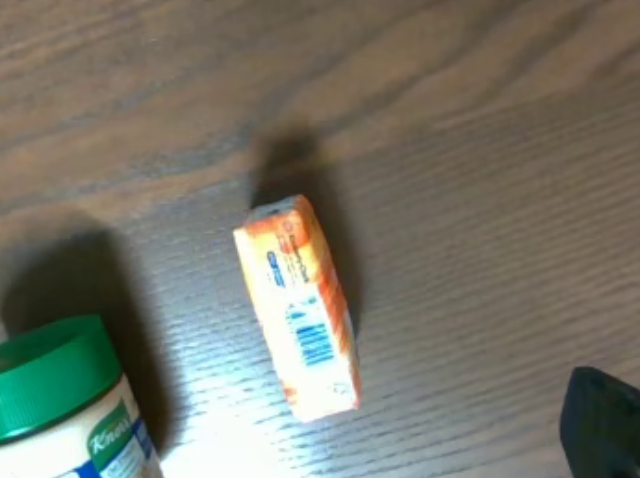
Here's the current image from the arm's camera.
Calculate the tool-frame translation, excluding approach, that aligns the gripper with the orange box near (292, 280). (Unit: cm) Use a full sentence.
In the gripper's frame, pointing the fingers straight at the orange box near (292, 280) calls for a shift of 1.6 centimetres right and 3.5 centimetres down.
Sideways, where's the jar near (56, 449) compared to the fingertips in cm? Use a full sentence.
The left-right offset of the jar near (56, 449) with respect to the end effector is 6.5 centimetres left.
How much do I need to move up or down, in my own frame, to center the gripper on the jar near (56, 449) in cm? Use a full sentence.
In the end effector frame, the vertical misalignment between the approach axis and the jar near (56, 449) is 9.0 centimetres down.
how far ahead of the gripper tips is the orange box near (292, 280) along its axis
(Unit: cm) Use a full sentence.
Along where the gripper points, the separation between its tips and the orange box near (292, 280) is 10.6 centimetres.
